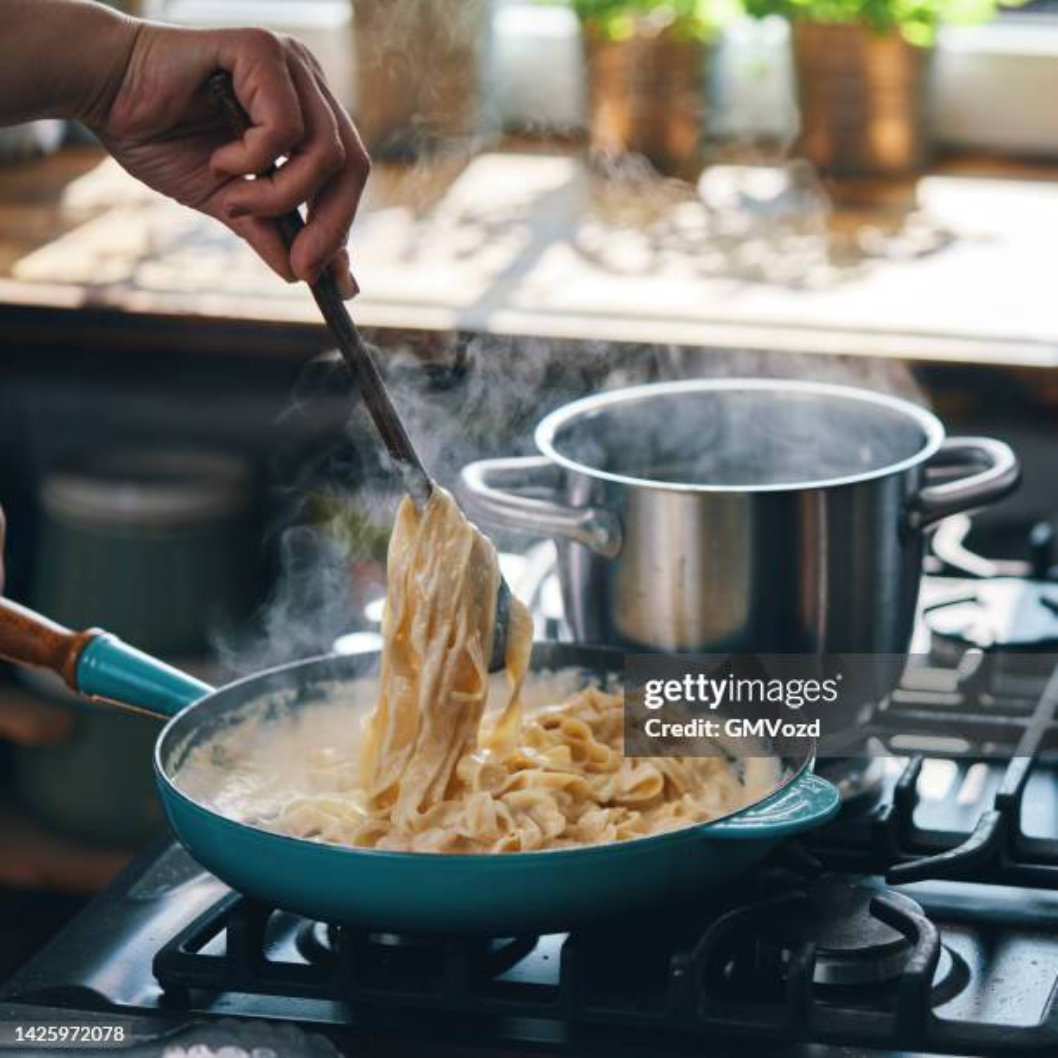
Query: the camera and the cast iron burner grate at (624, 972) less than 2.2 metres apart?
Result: yep
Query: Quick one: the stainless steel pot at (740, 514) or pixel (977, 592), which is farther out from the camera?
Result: The more distant is pixel (977, 592).
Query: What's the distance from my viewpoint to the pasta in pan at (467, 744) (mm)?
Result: 1379 millimetres or so.
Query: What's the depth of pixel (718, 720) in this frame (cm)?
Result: It's 140 centimetres away.
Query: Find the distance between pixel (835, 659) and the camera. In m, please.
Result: Roughly 1.41 metres.
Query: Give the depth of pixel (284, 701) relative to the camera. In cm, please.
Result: It's about 144 centimetres away.
